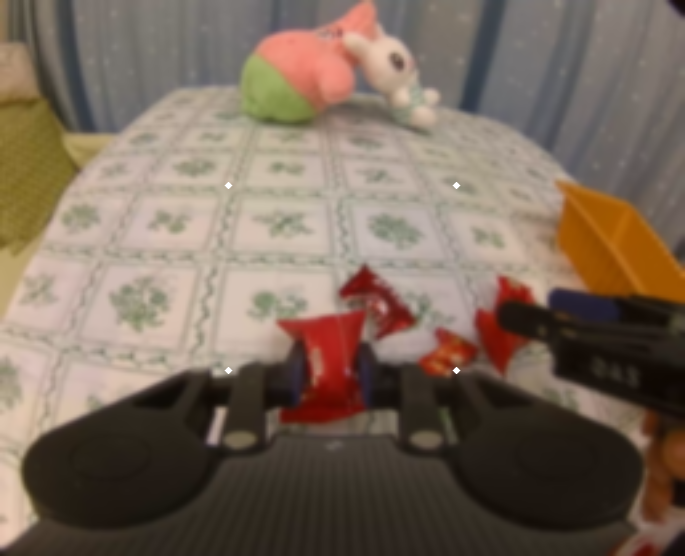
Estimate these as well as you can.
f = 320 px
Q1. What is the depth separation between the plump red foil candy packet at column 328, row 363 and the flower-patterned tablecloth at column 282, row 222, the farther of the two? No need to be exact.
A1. 13cm.

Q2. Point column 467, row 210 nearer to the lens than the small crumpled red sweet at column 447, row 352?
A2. No.

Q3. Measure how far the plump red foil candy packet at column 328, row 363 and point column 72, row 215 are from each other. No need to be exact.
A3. 29cm.

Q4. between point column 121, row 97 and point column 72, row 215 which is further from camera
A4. Point column 121, row 97.

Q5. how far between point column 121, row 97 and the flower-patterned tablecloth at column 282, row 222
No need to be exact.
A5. 99cm.

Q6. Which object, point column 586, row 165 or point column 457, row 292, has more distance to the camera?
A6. Point column 586, row 165.

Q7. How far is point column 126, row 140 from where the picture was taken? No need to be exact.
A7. 35cm.

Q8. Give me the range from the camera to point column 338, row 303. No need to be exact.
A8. 22cm.

